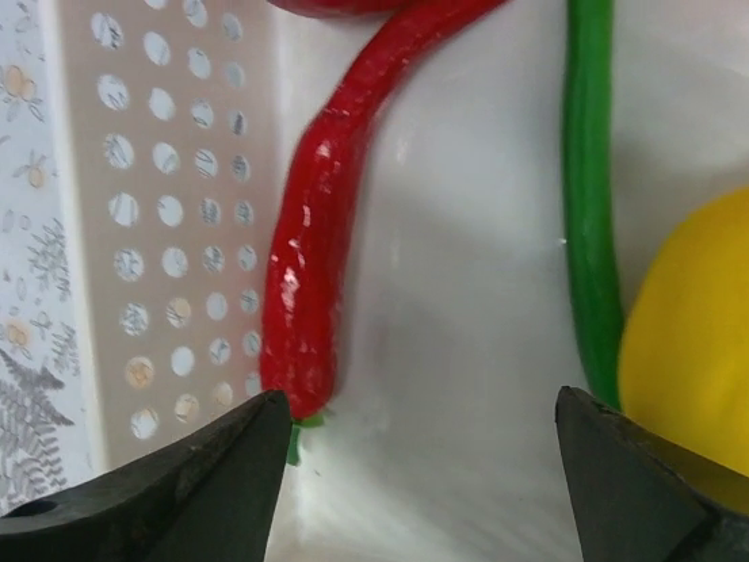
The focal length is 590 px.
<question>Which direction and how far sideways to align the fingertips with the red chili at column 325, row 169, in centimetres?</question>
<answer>left 3.0 centimetres</answer>
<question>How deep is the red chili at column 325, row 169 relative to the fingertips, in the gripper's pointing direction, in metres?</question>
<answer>0.071 metres</answer>
